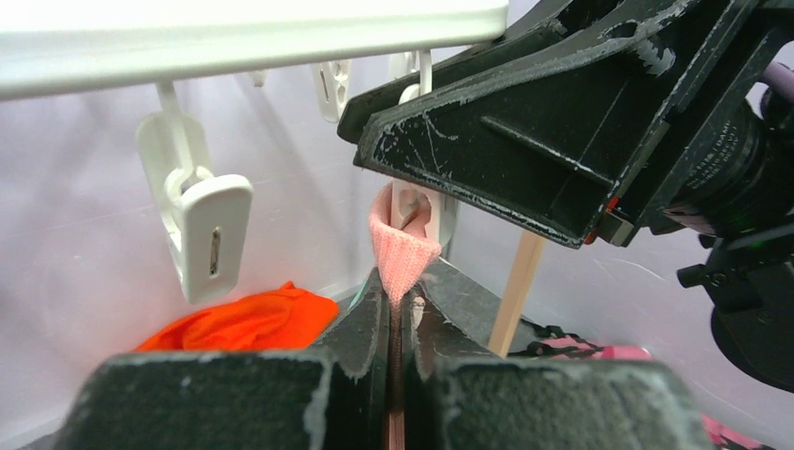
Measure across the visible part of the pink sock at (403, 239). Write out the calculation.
Real span ~ 1.6 cm
Edges: (372, 248), (424, 233)
Span in pixels = sqrt((424 - 372)**2 + (248 - 233)**2) = 54 px
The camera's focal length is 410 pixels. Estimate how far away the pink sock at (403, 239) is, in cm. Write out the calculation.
Distance = focal length * real span / span in pixels = 410 * 1.6 / 54 = 12.1 cm
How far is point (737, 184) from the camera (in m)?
0.157
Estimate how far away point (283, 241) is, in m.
0.603
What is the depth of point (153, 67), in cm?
7.6
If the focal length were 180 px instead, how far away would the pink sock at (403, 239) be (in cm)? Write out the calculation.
Distance = focal length * real span / span in pixels = 180 * 1.6 / 54 = 5.3 cm
